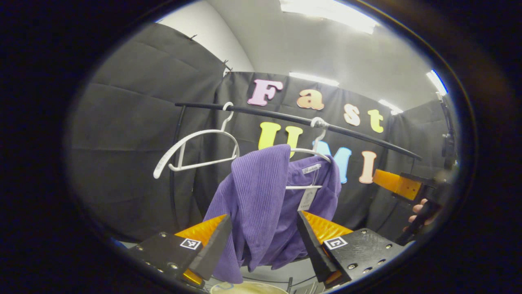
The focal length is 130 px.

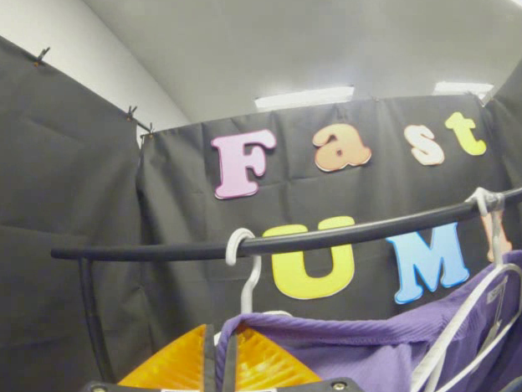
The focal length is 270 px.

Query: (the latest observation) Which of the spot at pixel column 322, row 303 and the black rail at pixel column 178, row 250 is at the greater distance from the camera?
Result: The spot at pixel column 322, row 303
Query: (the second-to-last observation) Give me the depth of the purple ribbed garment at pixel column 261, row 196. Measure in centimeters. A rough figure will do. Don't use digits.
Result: Nineteen centimetres
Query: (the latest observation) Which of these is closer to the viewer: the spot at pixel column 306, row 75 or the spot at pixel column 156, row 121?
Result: The spot at pixel column 156, row 121
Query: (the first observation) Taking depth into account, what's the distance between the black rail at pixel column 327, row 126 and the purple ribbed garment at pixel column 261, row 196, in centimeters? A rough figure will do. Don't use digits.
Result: Twenty-four centimetres
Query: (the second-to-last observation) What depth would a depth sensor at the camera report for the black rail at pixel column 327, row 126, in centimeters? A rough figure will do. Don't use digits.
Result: Twenty-nine centimetres
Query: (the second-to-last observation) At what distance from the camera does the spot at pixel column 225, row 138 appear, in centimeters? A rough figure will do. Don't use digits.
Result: One hundred four centimetres
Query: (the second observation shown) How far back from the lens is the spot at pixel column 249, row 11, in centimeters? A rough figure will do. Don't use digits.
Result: One hundred fifty-six centimetres
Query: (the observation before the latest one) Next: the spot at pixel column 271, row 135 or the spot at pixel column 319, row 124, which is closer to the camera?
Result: The spot at pixel column 319, row 124
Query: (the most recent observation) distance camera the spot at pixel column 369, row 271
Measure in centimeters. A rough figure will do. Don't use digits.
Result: Eighty-three centimetres
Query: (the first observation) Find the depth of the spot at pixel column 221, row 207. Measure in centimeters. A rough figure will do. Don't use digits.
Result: Seventeen centimetres
